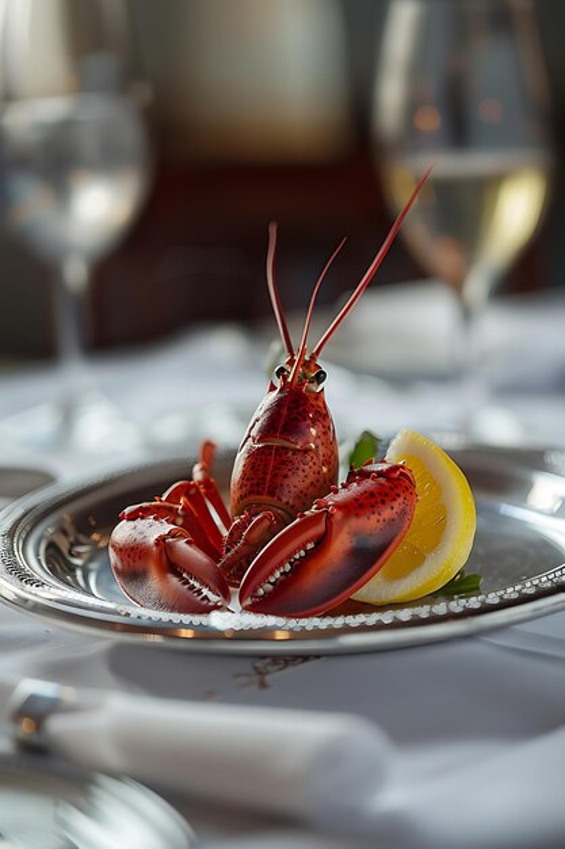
(1) What's the camera's distance to the lobster antenna at pixel [370, 269]?
Solution: Approximately 89.6 centimetres.
(2) Quick check: the lobster claw at pixel [332, 545] wider than 1.8 centimetres?
Solution: Yes
(3) larger object among the lobster antenna at pixel [370, 269] and the lemon wedge?
Solution: I'd go with the lobster antenna.
(4) Please tell me how long the lobster claw at pixel [332, 545] is.
Solution: I'd say 8.7 centimetres.
